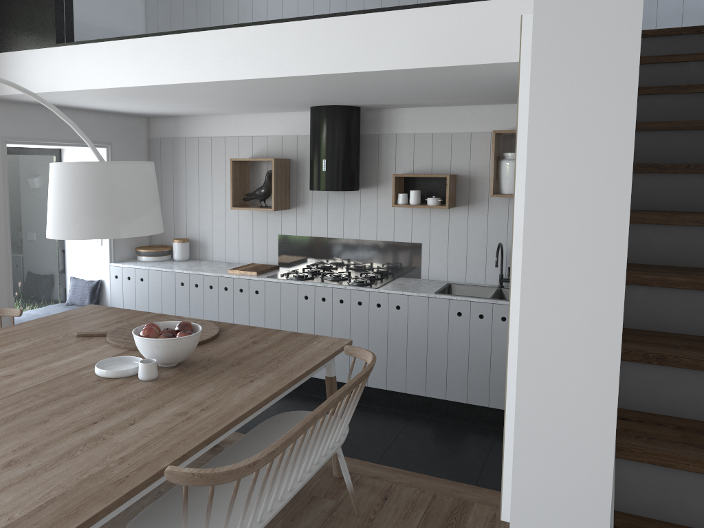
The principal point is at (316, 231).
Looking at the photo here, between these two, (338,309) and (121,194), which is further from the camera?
(338,309)

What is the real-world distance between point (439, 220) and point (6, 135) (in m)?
3.45

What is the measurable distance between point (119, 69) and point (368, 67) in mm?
1648

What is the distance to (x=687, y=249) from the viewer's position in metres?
2.23

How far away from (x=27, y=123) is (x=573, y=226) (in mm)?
4723

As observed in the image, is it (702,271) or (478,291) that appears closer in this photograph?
(702,271)

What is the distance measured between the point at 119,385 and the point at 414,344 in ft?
8.20

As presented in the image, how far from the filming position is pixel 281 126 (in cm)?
546

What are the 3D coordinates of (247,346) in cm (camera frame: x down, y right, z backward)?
(59, -35, -311)

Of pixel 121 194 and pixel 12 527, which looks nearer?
pixel 12 527

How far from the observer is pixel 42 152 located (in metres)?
5.67

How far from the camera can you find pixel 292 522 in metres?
2.87

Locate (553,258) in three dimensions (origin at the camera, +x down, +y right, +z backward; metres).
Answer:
(0.05, 0.43, -1.12)

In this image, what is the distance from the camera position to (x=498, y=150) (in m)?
4.58

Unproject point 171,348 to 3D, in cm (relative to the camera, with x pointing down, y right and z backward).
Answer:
(52, -64, -269)

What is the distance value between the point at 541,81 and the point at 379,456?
10.5 feet

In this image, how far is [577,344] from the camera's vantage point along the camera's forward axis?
111 cm

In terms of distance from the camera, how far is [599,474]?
1117mm

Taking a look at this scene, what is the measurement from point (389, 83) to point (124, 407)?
226 cm

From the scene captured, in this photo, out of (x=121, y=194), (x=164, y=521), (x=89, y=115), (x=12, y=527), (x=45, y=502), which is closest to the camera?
(x=12, y=527)

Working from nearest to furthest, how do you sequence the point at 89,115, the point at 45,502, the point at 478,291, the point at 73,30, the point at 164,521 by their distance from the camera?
the point at 45,502, the point at 164,521, the point at 73,30, the point at 478,291, the point at 89,115

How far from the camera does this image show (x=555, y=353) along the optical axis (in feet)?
3.70

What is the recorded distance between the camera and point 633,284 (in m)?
2.06
